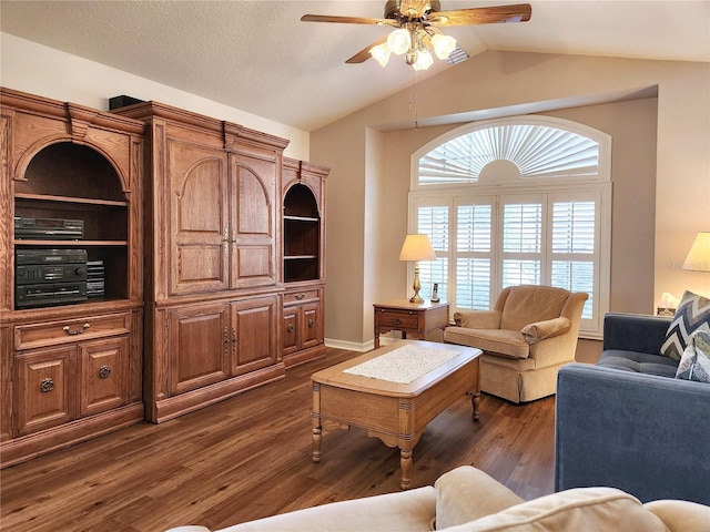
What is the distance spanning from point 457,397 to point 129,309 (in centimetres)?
231

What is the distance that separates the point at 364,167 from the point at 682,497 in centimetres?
429

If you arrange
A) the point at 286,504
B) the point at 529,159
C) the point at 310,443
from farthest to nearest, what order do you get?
the point at 529,159 > the point at 310,443 > the point at 286,504

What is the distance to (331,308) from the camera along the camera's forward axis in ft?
18.5

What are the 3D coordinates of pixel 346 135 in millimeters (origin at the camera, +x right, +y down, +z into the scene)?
(-99, -1557, 5445)

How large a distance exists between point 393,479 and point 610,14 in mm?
3417

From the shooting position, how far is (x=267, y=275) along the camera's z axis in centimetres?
416

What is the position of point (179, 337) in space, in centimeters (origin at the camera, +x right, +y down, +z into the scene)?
(-130, 53, 337)

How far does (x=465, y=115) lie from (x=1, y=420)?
462 cm

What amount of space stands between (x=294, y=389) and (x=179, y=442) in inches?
48.1

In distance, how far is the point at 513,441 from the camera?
2.95m

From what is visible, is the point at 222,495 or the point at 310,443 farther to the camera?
the point at 310,443

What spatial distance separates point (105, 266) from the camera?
11.3 feet

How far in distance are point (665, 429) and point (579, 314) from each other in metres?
2.29

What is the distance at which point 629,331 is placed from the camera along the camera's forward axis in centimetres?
329

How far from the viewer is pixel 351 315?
5.47 m

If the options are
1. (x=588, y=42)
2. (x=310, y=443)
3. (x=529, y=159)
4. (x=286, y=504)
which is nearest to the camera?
(x=286, y=504)

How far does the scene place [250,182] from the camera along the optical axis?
3.93 metres

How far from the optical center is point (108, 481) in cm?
241

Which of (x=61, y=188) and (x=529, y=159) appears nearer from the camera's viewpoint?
(x=61, y=188)

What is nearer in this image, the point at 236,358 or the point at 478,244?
the point at 236,358

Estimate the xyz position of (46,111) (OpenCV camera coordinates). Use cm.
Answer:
(-184, -92, 271)

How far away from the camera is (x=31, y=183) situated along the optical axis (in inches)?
120
